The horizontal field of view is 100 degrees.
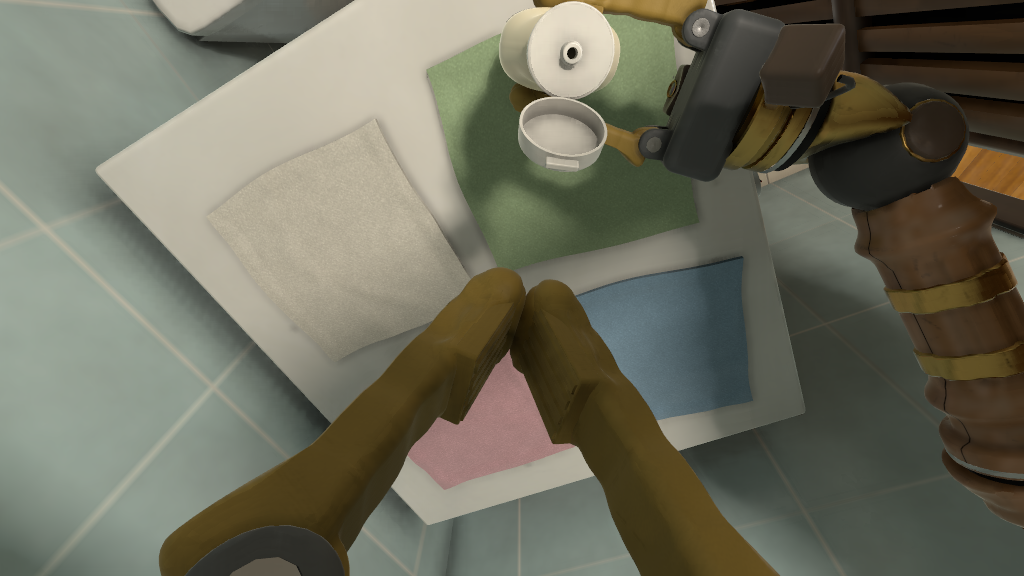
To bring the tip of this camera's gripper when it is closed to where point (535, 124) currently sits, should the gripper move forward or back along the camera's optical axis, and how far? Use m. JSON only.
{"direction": "forward", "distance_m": 0.065}

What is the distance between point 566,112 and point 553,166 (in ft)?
0.137

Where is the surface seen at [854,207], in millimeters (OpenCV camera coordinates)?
(210, -49, 266)

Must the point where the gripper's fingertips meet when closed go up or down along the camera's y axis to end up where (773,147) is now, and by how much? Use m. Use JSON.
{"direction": "up", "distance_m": 0.086}

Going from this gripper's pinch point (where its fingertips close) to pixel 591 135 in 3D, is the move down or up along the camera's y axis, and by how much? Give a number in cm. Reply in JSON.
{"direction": "up", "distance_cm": 7.8}

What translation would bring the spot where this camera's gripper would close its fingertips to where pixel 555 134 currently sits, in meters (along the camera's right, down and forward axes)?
(0.018, -0.078, 0.063)

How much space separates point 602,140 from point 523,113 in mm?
37

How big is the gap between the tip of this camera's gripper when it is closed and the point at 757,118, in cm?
19.0

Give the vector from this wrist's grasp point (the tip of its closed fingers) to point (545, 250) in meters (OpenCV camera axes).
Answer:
(0.031, -0.044, 0.293)

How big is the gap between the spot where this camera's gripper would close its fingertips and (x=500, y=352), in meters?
0.016

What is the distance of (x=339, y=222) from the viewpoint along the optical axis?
1.377 feet

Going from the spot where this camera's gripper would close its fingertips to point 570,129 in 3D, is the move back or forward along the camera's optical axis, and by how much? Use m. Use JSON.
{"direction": "forward", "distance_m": 0.066}

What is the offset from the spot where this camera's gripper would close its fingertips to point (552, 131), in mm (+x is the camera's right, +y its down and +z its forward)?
(17, -79, 64)

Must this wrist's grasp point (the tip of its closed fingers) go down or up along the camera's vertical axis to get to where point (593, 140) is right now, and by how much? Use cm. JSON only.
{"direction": "up", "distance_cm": 7.5}

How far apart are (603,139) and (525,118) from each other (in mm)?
37

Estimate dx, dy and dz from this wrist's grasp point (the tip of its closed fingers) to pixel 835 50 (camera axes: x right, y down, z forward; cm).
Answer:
(12.5, -10.0, 3.4)

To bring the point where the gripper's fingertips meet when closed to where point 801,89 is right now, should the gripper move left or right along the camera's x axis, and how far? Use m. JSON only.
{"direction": "right", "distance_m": 0.118}

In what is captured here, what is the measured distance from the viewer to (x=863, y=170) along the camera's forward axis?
242 millimetres

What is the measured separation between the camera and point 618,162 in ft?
1.272

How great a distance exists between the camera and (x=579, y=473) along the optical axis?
1.949 feet
